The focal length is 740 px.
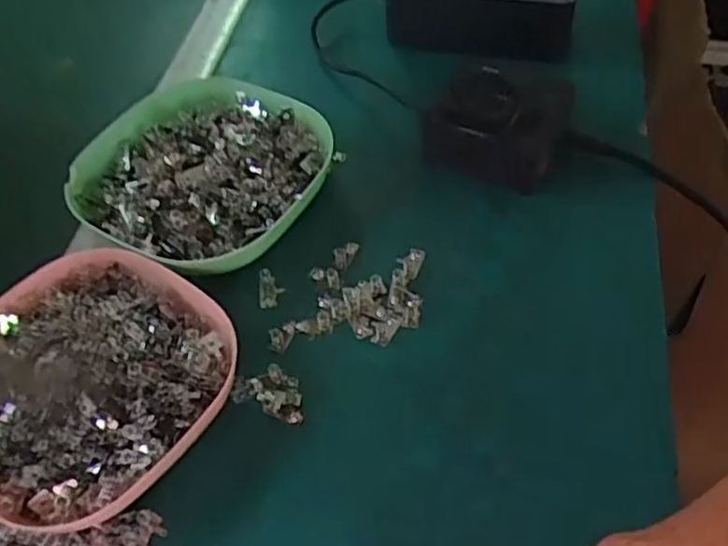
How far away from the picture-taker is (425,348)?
0.386m

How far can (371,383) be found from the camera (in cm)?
37.0

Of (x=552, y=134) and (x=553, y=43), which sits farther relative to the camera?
(x=553, y=43)

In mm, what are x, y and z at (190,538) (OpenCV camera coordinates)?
(-77, 118, 330)

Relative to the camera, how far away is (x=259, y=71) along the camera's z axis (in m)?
0.532

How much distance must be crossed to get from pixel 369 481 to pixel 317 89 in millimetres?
284

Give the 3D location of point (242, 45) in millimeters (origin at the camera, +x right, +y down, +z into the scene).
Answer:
(-89, -167, 548)

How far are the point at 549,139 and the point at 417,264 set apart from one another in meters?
0.109

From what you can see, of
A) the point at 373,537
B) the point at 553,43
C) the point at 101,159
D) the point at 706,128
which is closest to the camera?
the point at 373,537

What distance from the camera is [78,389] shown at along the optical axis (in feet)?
1.109

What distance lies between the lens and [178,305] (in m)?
0.387

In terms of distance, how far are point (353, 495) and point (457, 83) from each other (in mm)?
249

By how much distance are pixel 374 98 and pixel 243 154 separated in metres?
0.098

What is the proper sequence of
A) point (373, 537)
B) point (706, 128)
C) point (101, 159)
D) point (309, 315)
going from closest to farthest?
1. point (373, 537)
2. point (309, 315)
3. point (101, 159)
4. point (706, 128)

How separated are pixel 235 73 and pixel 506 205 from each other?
229 millimetres

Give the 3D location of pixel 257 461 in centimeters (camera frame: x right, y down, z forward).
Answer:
(-5.0, 8.9, 35.0)

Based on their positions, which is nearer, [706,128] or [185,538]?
[185,538]

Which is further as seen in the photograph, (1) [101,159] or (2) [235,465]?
(1) [101,159]

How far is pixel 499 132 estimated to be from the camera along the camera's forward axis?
425 mm

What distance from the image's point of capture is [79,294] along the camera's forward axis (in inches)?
15.31

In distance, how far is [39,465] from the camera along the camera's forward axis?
1.076 feet

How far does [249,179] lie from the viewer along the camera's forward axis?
0.430 m

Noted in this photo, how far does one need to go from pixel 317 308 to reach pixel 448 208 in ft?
0.320
